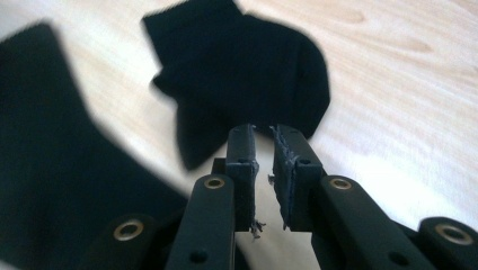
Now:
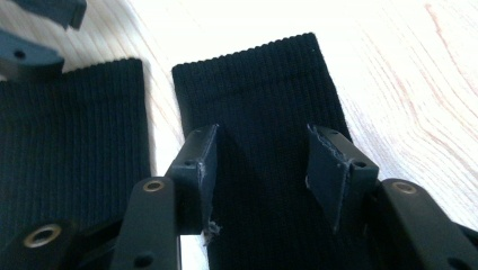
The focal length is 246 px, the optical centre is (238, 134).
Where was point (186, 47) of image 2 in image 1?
[78, 11]
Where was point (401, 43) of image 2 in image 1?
out of view
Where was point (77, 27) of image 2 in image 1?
out of view
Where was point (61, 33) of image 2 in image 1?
out of view
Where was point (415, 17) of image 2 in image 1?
out of view
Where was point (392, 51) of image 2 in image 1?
out of view
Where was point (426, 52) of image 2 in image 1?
out of view
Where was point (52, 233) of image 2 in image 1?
on the gripper
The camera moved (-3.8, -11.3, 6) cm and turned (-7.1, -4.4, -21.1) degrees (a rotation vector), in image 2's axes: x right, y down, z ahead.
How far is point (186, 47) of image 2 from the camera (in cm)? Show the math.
In image 1: (78, 11)
Lens distortion: small
With the camera's turn undone = (78, 11) rotated by (7.1, 4.4, 21.1) degrees = (153, -73)
Shift in y = -73 − 47 = -120 px
Pixels from centre = -73 − 134 = -207 px
Depth = (focal length × move down − pixels from centre × move ahead) ÷ shift = (246 × (-11.3) − (-207) × 6) ÷ (-120) = (-2779.8 − (-1242)) ÷ (-120) = -1537.8 ÷ (-120) = 12.8 cm
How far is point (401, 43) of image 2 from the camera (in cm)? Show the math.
In image 1: out of view, so can't triangulate
Depth ≈ 12.5 cm
